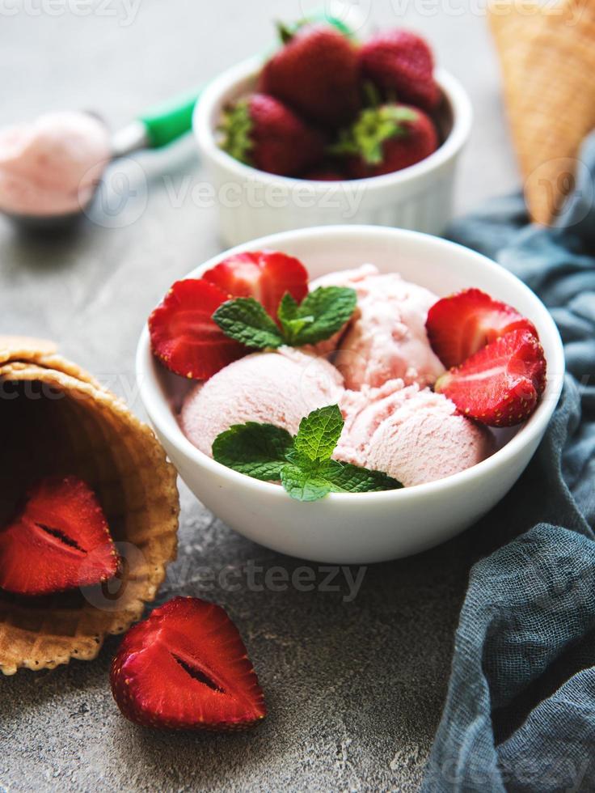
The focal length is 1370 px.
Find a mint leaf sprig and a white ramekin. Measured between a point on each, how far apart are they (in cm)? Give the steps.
Mint leaf sprig: pixel (298, 456), depth ≈ 37.5 cm
White ramekin: pixel (363, 510), depth ≈ 36.4 cm
Difference in the image plane ≈ 2.2 cm
Depth difference = 37.5 - 36.4 = 1.1 cm
Distance = √(difference in the image plane² + depth difference²) = √(2.2² + 1.1²) = 2.5 cm
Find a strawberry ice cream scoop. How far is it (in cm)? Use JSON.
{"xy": [260, 394], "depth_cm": 39.3}
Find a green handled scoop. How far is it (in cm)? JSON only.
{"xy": [153, 133], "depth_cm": 58.2}
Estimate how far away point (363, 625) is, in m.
0.396
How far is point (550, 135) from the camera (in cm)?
55.3
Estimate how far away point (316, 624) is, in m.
0.397
